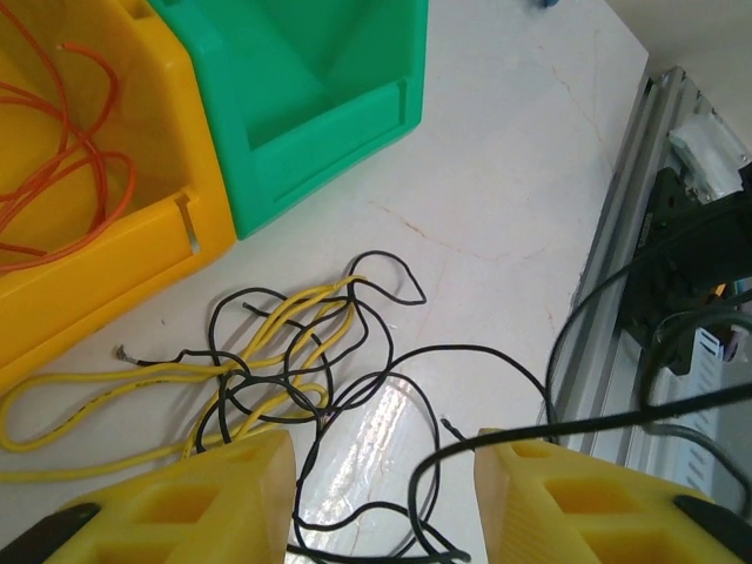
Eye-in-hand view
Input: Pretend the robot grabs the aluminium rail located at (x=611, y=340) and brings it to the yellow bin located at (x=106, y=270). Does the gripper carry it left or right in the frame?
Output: left
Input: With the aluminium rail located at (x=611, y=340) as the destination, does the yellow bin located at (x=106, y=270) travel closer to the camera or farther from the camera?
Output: farther
